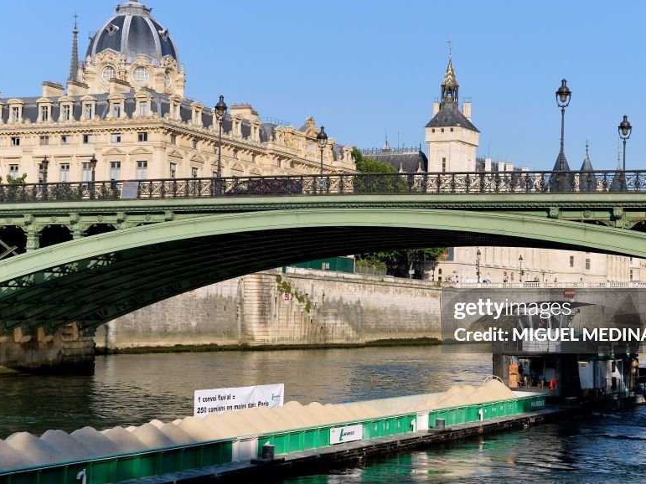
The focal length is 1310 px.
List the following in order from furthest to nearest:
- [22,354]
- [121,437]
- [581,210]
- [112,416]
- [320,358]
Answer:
1. [320,358]
2. [22,354]
3. [112,416]
4. [581,210]
5. [121,437]

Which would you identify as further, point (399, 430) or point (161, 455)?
point (399, 430)

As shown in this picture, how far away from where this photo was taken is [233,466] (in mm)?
27904

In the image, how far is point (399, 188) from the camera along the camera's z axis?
3809 centimetres

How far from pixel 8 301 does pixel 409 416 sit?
1738 cm

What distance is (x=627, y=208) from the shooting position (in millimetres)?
33608

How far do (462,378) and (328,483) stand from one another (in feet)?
108

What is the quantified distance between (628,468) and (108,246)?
666 inches

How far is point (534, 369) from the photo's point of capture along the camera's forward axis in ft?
157

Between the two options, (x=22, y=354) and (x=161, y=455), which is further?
(x=22, y=354)

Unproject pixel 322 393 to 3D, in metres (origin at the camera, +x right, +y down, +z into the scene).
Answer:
(-0.03, 5.86, 50.69)

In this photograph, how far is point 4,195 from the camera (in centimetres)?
4607

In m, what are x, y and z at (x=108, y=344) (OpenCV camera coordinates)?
(-11.78, 5.64, 72.54)

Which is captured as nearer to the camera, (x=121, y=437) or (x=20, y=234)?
(x=121, y=437)

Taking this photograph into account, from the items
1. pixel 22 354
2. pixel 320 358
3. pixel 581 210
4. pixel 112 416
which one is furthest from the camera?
pixel 320 358

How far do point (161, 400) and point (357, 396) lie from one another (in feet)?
25.6

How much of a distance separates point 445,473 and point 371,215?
29.5 feet

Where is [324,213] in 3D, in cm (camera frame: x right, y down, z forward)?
(5, -84, 3794)

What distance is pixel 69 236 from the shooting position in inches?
1853

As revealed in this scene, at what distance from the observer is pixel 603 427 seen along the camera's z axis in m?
42.4

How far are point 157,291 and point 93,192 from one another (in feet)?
42.2

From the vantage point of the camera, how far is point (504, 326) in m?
55.1

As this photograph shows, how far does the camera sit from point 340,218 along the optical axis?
3768 cm
